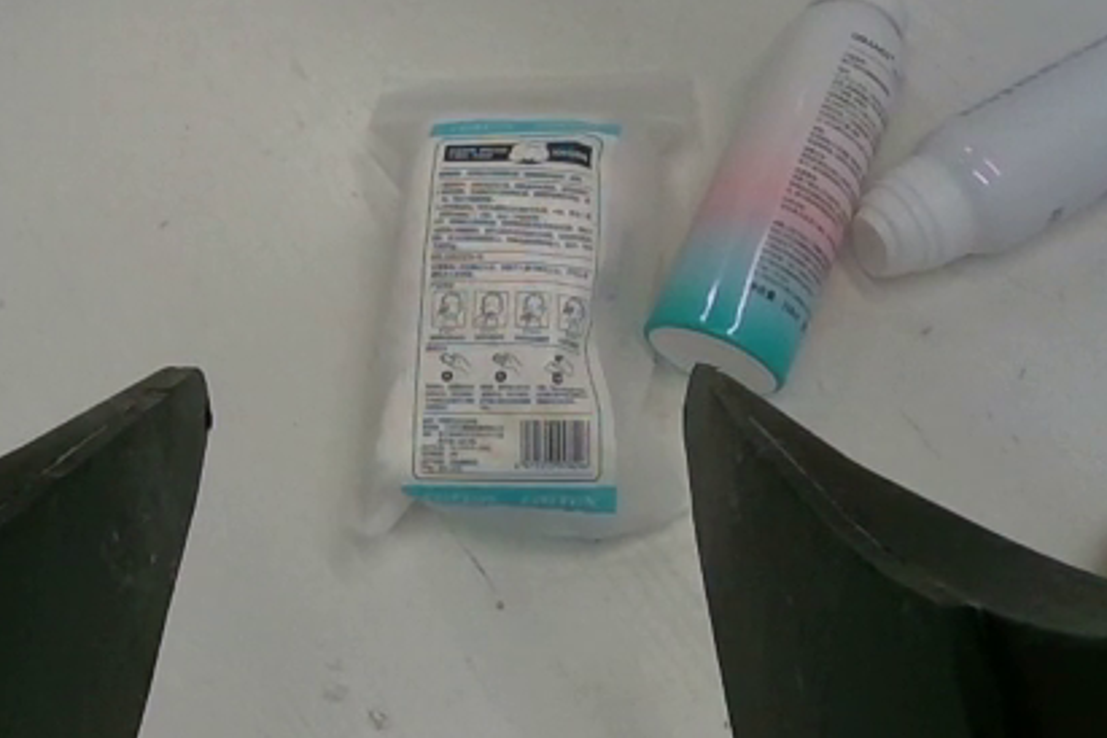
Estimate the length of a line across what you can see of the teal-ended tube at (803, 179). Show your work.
True size ≈ 4.2 cm
Edge pixels: (728, 148), (857, 202)
Size in the image = √((857 - 728)² + (202 - 148)²) = 140 px
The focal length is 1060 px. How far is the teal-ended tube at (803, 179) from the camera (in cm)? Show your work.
Depth = focal length · true size / size in the image = 1060 · 4.2 / 140 = 31.8 cm
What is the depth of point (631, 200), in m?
0.335
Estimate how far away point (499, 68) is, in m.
0.397
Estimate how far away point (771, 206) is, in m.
0.312
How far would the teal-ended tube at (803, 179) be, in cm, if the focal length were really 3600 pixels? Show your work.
Depth = focal length · true size / size in the image = 3600 · 4.2 / 140 = 108.0 cm
